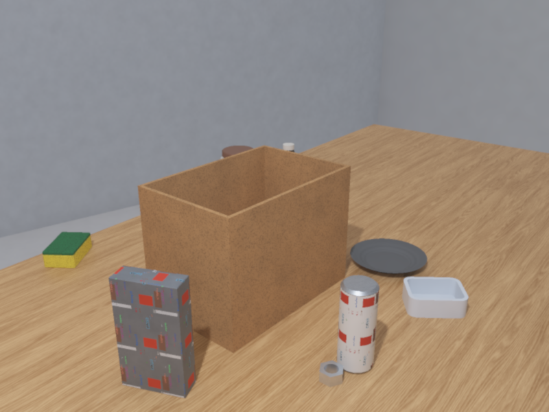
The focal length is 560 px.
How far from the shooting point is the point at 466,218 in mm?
1307

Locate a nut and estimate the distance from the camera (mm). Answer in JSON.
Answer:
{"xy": [331, 373], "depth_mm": 766}

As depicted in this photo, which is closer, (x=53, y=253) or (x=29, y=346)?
(x=29, y=346)

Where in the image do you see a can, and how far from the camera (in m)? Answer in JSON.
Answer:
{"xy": [357, 323], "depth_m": 0.756}

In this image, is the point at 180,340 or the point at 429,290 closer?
the point at 180,340

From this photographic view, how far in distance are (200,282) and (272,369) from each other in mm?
165

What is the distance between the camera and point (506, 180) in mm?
1551

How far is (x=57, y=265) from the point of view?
1080 millimetres

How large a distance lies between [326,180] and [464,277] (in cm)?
34.8

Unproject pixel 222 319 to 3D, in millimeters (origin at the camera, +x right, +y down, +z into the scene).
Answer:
(-77, 169, 829)

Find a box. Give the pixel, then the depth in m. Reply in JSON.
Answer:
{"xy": [154, 329], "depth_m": 0.717}

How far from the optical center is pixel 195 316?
34.41 inches

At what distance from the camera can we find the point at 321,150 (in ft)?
5.995

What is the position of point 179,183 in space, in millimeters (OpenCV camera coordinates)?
(-159, -37, 931)

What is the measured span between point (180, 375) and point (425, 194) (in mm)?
917

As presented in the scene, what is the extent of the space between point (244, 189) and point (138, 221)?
35.2 cm

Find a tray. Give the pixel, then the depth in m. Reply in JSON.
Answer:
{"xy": [434, 290], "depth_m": 0.983}

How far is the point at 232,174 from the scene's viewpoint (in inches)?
40.44

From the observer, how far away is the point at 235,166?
3.372 ft

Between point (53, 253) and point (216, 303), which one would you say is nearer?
point (216, 303)

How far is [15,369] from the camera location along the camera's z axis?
2.634 feet
